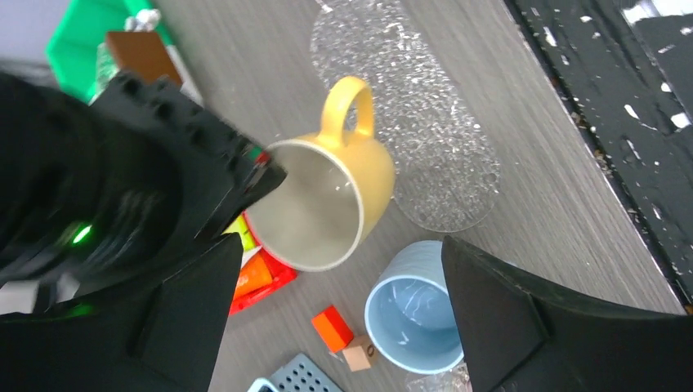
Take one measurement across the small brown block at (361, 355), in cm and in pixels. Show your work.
Actual size ≈ 3.7 cm
Opposite edges: (353, 340), (368, 368)
Size in the image = √((368 - 353)² + (368 - 340)²) = 32 px
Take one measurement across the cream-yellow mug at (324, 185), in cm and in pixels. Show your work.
Actual size ≈ 10.1 cm
Opposite edges: (262, 244), (375, 139)
Size in the image = √((375 - 262)² + (244 - 139)²) = 154 px
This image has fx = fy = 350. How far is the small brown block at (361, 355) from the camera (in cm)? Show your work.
Distance from the camera = focal length × actual size / size in the image = 350 × 3.7 / 32 = 40.5 cm
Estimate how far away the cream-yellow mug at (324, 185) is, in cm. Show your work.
Distance from the camera = focal length × actual size / size in the image = 350 × 10.1 / 154 = 23.0 cm
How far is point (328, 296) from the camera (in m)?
0.47
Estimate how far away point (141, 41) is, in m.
0.41
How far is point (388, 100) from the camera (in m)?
0.39
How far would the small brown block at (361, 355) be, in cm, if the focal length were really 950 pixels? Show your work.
Distance from the camera = focal length × actual size / size in the image = 950 × 3.7 / 32 = 109.8 cm
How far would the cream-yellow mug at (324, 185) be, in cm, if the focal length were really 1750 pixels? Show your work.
Distance from the camera = focal length × actual size / size in the image = 1750 × 10.1 / 154 = 114.8 cm
